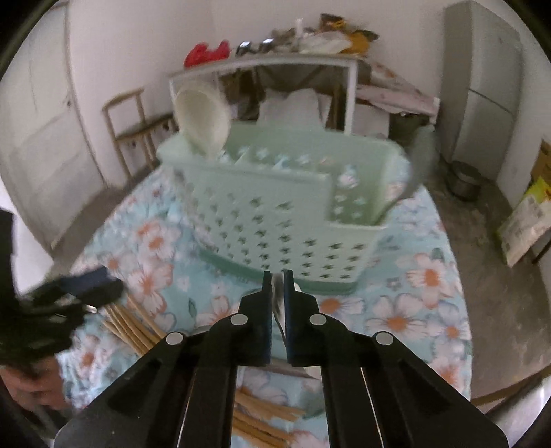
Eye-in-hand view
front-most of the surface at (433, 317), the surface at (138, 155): the surface at (433, 317)
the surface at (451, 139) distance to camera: 126.3 centimeters
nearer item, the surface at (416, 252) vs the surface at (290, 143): the surface at (290, 143)
